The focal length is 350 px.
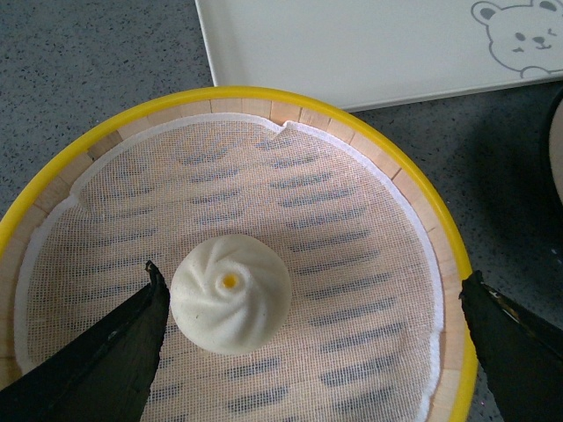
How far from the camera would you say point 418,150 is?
0.257 meters

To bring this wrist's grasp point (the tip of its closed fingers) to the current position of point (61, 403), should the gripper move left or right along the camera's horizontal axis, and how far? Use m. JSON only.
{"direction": "left", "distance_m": 0.046}

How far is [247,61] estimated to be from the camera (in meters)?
0.277

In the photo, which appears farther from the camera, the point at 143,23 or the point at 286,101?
the point at 143,23

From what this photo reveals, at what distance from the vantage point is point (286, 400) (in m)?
0.165

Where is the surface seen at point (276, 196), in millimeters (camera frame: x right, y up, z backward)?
(-3, 12, -206)

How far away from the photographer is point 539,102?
28.8 cm

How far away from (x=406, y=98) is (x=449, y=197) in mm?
84

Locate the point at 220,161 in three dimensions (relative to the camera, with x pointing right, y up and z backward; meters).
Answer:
(-0.036, 0.033, -0.209)

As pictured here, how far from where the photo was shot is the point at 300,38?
11.62 inches

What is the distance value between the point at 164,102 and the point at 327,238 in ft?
0.374

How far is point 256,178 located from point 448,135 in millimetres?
157

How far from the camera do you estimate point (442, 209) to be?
0.561 feet

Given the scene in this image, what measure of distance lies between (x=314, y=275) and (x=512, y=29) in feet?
1.056

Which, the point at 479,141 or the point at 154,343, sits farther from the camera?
the point at 479,141

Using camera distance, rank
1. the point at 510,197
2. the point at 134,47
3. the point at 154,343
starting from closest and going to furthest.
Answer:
1. the point at 154,343
2. the point at 510,197
3. the point at 134,47

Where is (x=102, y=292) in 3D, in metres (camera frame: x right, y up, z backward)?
(-0.090, -0.038, -0.175)

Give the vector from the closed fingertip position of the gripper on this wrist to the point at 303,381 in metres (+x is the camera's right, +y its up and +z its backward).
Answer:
(0.002, -0.058, -0.067)

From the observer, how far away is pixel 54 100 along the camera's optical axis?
10.05 inches

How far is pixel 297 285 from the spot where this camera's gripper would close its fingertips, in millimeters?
87

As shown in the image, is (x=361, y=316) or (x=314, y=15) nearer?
(x=361, y=316)

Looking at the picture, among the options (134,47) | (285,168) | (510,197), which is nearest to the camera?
(285,168)

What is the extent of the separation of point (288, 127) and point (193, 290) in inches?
4.32

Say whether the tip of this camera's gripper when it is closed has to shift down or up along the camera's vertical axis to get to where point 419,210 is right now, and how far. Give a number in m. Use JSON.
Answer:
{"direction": "up", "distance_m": 0.024}

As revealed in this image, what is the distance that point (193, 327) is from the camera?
14.9 centimetres

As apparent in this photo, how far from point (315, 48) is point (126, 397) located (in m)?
0.286

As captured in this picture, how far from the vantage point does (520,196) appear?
0.817 ft
